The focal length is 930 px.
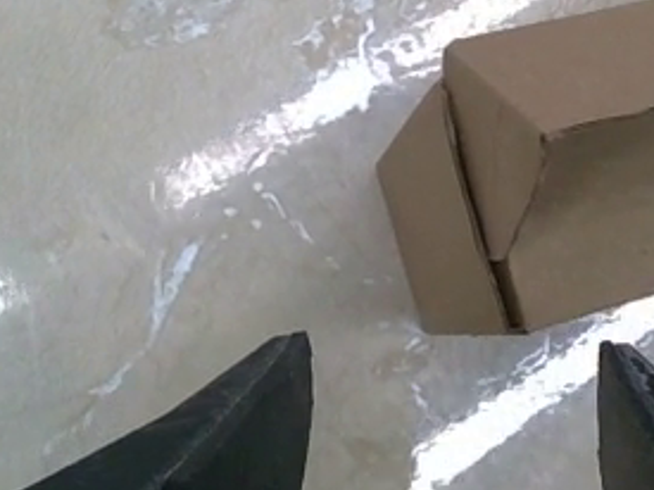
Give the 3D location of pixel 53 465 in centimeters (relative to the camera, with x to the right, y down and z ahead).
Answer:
(-6.7, 5.5, 25.1)

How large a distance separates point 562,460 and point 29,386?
0.143 m

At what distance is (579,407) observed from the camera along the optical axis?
26.0 cm

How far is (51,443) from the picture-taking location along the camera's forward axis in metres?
0.251

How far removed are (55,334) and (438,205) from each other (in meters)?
0.113

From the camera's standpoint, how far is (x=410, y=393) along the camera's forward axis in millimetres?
258

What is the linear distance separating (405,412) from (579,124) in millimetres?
141

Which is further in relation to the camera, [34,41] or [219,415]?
[34,41]

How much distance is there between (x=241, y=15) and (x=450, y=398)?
12.1 cm

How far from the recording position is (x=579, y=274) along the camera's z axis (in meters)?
0.168

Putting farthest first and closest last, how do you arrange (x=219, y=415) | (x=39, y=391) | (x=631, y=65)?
(x=39, y=391) > (x=631, y=65) > (x=219, y=415)

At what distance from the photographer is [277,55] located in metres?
0.263

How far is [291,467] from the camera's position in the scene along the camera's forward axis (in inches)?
5.40

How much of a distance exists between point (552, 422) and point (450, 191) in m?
0.106

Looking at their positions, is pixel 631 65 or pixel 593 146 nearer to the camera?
pixel 631 65

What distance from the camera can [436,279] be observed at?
0.723 ft

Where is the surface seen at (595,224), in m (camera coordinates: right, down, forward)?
(0.050, -0.004, 0.169)

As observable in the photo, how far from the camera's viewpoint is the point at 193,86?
261mm

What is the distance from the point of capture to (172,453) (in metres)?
0.102

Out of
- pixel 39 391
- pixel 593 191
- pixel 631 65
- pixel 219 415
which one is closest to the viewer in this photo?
pixel 219 415

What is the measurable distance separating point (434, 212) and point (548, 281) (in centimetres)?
4.1

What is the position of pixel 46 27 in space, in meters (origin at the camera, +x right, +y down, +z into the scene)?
(-0.073, -0.058, 0.260)
